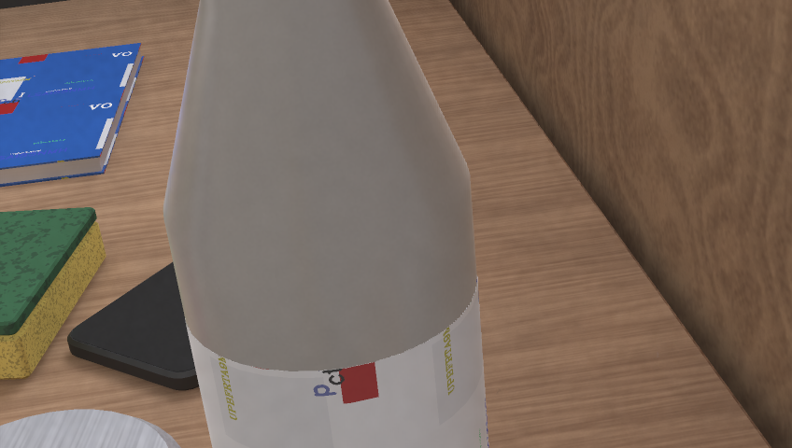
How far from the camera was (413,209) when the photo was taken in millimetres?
189

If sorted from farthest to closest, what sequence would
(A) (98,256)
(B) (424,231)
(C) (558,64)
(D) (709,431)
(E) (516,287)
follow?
(C) (558,64), (A) (98,256), (E) (516,287), (D) (709,431), (B) (424,231)

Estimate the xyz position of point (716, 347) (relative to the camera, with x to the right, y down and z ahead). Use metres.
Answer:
(0.119, 0.046, 0.397)

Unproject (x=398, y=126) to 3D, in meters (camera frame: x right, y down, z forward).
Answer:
(0.000, -0.017, 0.188)

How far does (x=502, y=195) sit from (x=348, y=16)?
0.338m

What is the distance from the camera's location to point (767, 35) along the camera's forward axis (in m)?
0.319

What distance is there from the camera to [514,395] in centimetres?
37.3

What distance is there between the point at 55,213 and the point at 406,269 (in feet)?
1.075

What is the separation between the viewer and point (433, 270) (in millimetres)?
195

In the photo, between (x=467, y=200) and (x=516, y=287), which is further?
(x=516, y=287)

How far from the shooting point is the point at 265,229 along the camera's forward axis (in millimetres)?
184

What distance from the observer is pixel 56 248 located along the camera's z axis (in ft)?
1.470

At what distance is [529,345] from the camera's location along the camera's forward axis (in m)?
0.399

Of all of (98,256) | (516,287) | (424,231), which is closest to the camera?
(424,231)

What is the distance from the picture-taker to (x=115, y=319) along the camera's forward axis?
16.84 inches

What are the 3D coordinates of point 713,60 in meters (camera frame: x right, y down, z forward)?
(0.107, -0.055, 0.362)

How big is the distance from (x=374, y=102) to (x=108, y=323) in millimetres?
272

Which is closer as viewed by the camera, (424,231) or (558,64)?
(424,231)

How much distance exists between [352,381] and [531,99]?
18.25 inches

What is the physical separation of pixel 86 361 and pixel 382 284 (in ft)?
0.855

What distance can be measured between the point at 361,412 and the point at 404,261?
31mm

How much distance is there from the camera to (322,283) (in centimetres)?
18.6
